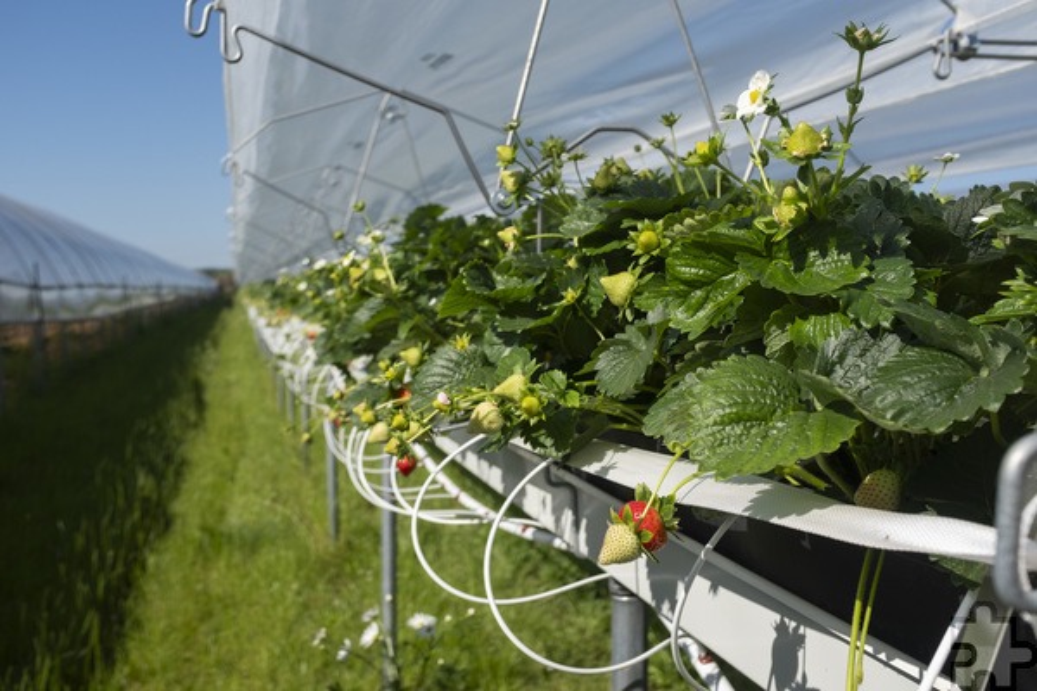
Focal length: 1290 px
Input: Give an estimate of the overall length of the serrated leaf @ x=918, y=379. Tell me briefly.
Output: Probably 100 mm.
